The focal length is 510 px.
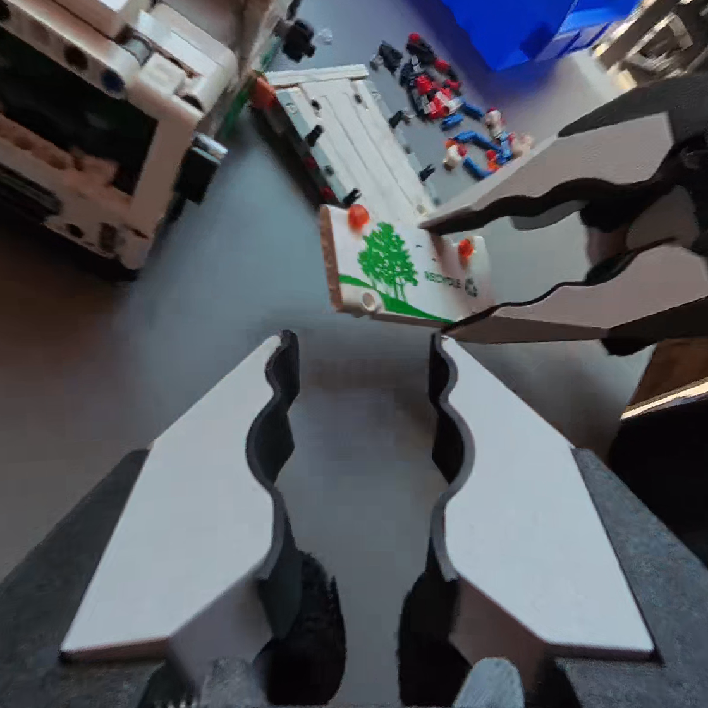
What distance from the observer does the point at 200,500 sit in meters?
0.082

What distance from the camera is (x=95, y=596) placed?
0.218 feet

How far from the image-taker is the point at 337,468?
193 mm

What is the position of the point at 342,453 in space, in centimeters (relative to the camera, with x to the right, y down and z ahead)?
(-0.5, 4.1, 19.7)

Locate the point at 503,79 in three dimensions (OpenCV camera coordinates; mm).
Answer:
(120, -216, 426)

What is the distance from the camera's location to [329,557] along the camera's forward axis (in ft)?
0.575

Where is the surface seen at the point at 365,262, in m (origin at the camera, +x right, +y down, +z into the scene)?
(0.004, -0.031, 0.185)

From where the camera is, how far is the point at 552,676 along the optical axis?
0.059 metres

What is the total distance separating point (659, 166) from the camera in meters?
0.200

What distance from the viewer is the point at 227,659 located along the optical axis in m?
0.064

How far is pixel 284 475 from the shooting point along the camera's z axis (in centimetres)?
18.0

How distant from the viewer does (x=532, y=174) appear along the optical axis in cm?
20.7

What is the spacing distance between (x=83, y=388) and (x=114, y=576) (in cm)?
10.4
